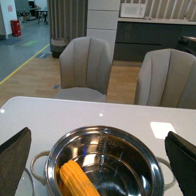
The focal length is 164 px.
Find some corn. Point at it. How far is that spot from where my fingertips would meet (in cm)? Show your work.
Where the fingertips would meet: at (96, 134), depth ≈ 10.2 cm
Corn: at (77, 180), depth ≈ 33.7 cm
Forward = object depth - fingertip depth = 33.7 - 10.2 = 23.5 cm
Right of the fingertips ≈ -2.1 cm
Down from the fingertips ≈ 14.5 cm
Straight-line distance = √(forward² + right² + down²) = √(23.5² + (-2.1)² + 14.5²) = 27.7 cm
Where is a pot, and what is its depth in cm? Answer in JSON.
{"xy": [156, 169], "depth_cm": 34.0}
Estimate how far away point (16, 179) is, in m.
0.08
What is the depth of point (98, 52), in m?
1.45
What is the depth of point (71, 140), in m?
0.41
